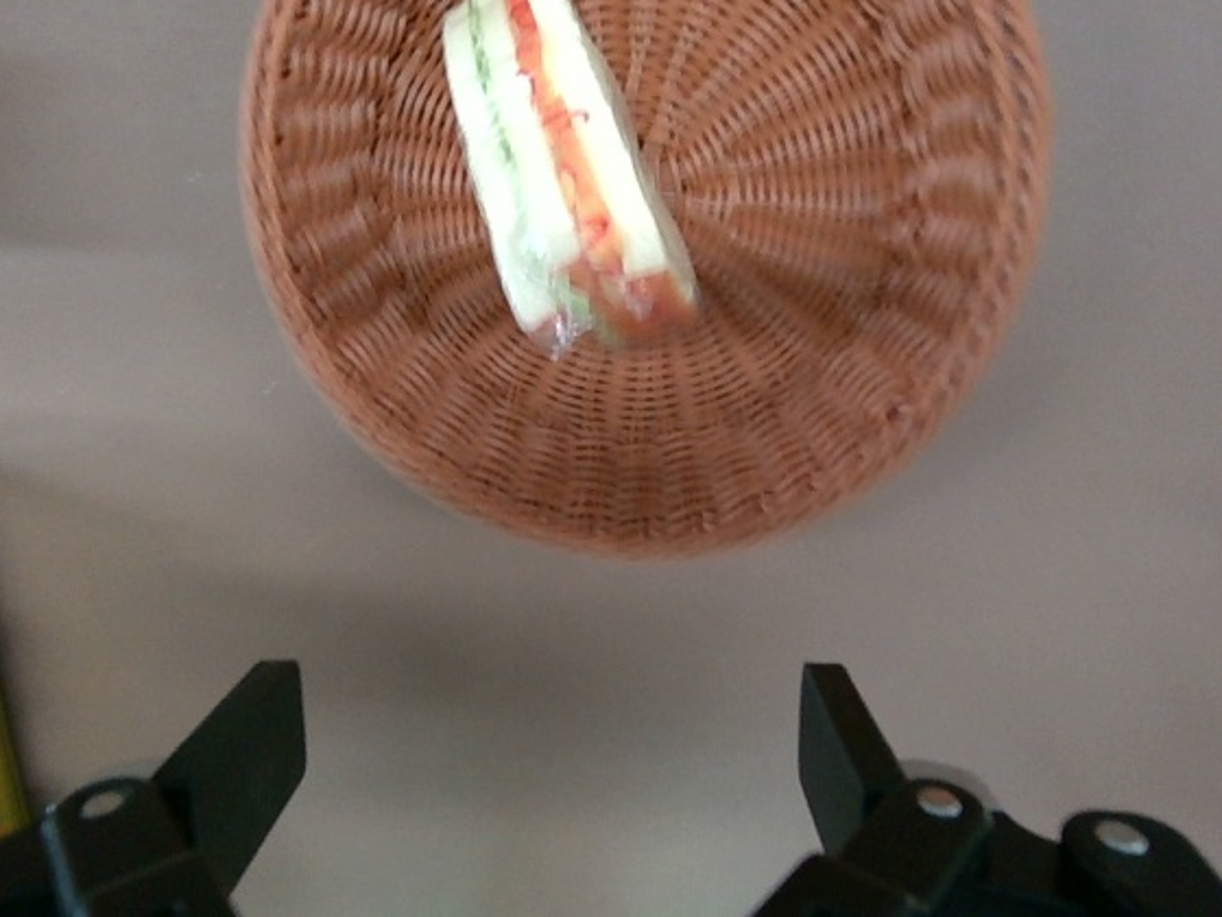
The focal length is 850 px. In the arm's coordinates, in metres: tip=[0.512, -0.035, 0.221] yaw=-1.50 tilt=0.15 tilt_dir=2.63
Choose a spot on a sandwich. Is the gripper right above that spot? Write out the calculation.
Sandwich: at (566, 164)
Spot straight below the gripper: (631, 379)
Error right in the image ≈ -0.013 m
Error up in the image ≈ 0.093 m
Image right, in the arm's axes = (cos(yaw), sin(yaw)) = (cos(-1.50), sin(-1.50)) = (0.071, -0.997)
Image up, in the arm's axes = (-sin(yaw), cos(yaw)) = (0.997, 0.071)
Move = error right · image right + error up · image up = -0.013 · (0.071, -0.997) + 0.093 · (0.997, 0.071) = (0.092, 0.020) m
Goal = tip + move = (0.512, -0.035) + (0.092, 0.020) = (0.604, -0.015) m
Length of the move = √(0.092² + 0.020²) = 0.094 m
Lined up (within 0.02 m)? 0.094 ≥ 0.02, so no
